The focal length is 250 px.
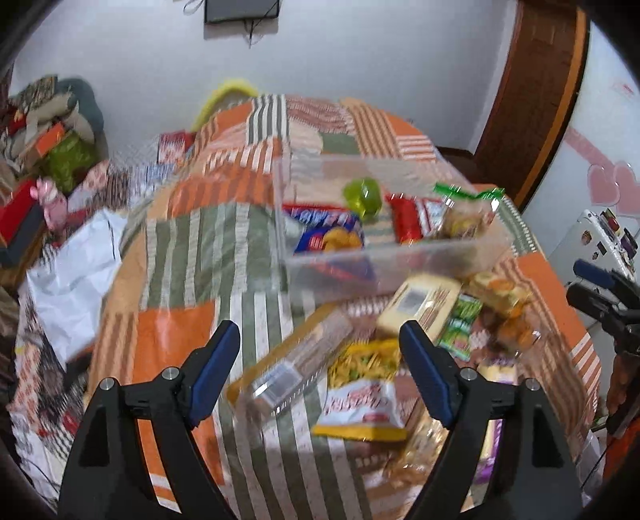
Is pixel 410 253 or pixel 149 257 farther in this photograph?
pixel 149 257

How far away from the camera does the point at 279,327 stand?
219 millimetres

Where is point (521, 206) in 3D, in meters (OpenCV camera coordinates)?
(1.158, -0.301, 1.046)

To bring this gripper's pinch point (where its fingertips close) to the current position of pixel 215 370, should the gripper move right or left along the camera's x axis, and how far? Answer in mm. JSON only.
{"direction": "left", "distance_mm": 38}

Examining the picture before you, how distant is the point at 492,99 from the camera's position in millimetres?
1432

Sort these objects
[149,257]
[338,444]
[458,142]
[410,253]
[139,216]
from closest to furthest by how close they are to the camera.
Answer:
1. [338,444]
2. [410,253]
3. [149,257]
4. [139,216]
5. [458,142]

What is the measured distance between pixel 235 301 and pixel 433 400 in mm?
202

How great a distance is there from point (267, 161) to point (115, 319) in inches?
15.16

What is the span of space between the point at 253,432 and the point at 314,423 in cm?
4.8

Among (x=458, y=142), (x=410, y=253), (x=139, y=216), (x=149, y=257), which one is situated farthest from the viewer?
(x=458, y=142)

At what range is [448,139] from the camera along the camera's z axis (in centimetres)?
184.5

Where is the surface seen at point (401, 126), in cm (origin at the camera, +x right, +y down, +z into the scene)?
(24.5, -40.5, 64.6)

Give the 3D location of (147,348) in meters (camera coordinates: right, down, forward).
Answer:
(-0.188, 0.097, 0.204)

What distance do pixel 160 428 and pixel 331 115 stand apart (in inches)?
29.97

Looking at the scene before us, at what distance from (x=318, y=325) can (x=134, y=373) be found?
0.687 ft

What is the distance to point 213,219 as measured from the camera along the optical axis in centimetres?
27.5

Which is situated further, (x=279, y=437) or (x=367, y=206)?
(x=367, y=206)

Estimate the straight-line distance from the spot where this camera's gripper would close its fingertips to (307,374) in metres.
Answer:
0.060

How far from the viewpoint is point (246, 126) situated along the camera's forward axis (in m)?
0.517

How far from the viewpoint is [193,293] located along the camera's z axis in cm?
23.9

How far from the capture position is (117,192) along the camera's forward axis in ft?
2.058

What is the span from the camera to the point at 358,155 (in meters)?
0.582

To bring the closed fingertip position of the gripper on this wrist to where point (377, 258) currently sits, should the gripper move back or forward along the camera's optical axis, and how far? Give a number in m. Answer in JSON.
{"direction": "forward", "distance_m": 0.061}

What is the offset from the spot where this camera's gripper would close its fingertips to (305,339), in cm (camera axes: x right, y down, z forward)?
(-1.2, 2.5, 4.5)

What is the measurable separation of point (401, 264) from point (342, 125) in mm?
559

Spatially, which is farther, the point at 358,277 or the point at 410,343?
the point at 358,277

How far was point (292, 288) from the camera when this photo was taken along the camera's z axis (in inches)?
8.28
